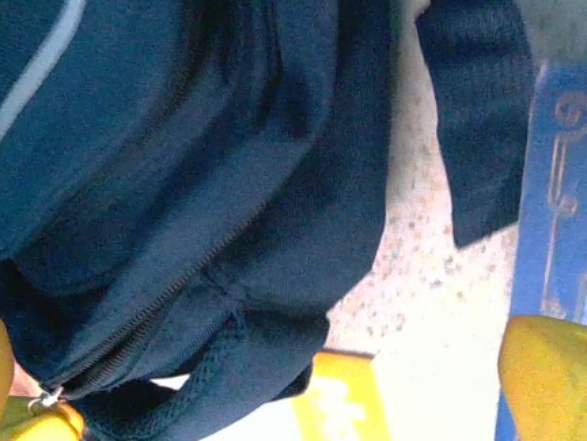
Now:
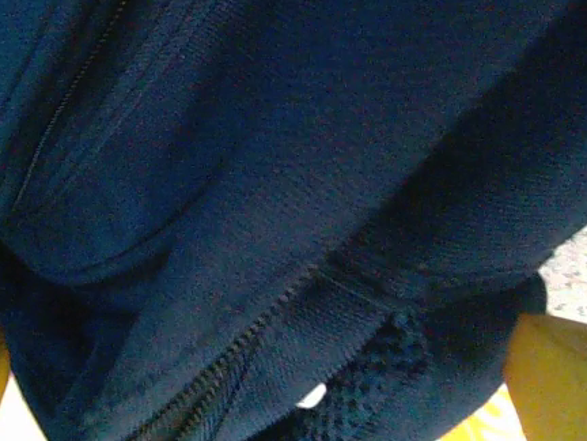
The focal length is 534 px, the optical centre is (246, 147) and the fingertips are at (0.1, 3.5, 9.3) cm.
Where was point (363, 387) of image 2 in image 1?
[218, 348]
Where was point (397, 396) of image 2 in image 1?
[232, 352]
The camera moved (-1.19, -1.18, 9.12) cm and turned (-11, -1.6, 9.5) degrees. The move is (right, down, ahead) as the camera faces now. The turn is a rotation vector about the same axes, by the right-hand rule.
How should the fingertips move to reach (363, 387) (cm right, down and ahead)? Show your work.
Match in image 1: (218, 348)
Lens distortion: small
With the camera's turn undone = (218, 348) rotated by (11, 1.6, -9.5) degrees = (258, 238)
Parallax in y = 238 - 387 = -149 px
Pixels from centre = 238 - 147 = 91 px
Depth = (focal length · move down - pixels from centre · move ahead) / parallax = (534 · (-1.18) - 91 · 9.12) / (-149) = (-630.12 - 829.92) / (-149) = -1460.04 / (-149) = 9.8 cm
Right of the camera = (x - centre x) · depth / focal length = (363 - 246) · 9.8 / 534 = 2.1 cm
Down from the camera = (y - centre y) · depth / focal length = (387 - 147) · 9.8 / 534 = 4.4 cm
Offset = (right, down, depth) - fingertips = (2.1, 4.4, 9.8) - (0.1, 3.5, 9.3) = (2.0, 0.9, 0.5) cm
Between the fingers? maybe
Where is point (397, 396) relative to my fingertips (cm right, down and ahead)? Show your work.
Match in image 1: (232, 352)
Lens distortion: small
With the camera's turn undone = (232, 352) rotated by (11, 1.6, -9.5) degrees = (271, 240)
Parallax in y = 240 - 396 = -156 px
Pixels from centre = 240 - 147 = 93 px
Depth = (focal length · move down - pixels from centre · move ahead) / parallax = (534 · (-1.18) - 93 · 9.12) / (-156) = (-630.12 - 848.16) / (-156) = -1478.28 / (-156) = 9.5 cm
Right of the camera = (x - centre x) · depth / focal length = (397 - 246) · 9.5 / 534 = 2.7 cm
Down from the camera = (y - centre y) · depth / focal length = (396 - 147) · 9.5 / 534 = 4.4 cm
Offset = (right, down, depth) - fingertips = (2.7, 4.4, 9.5) - (0.1, 3.5, 9.3) = (2.6, 0.9, 0.2) cm
Between the fingers? maybe
